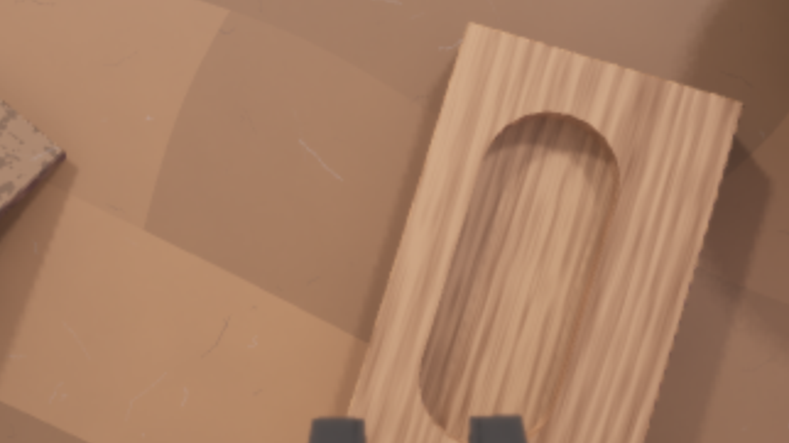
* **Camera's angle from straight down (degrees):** 4
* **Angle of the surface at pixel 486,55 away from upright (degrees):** 90
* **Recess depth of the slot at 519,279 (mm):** 9
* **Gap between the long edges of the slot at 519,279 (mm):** 32
